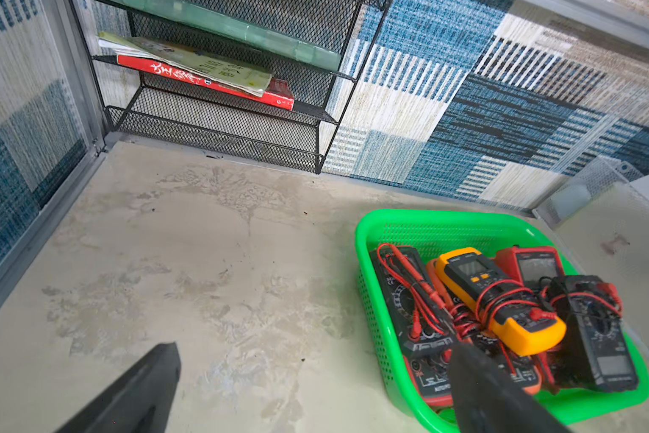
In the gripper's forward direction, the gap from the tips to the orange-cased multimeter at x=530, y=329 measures 14.6 cm.
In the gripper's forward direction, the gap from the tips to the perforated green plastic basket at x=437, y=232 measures 33.1 cm.
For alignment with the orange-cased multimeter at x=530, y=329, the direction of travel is right.
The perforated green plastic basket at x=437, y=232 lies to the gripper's right.
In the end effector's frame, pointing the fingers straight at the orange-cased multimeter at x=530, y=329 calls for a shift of 22.9 cm to the right and 16.6 cm down.
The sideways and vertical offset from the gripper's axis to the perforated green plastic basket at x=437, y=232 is 20.1 cm to the right and 17.4 cm down.
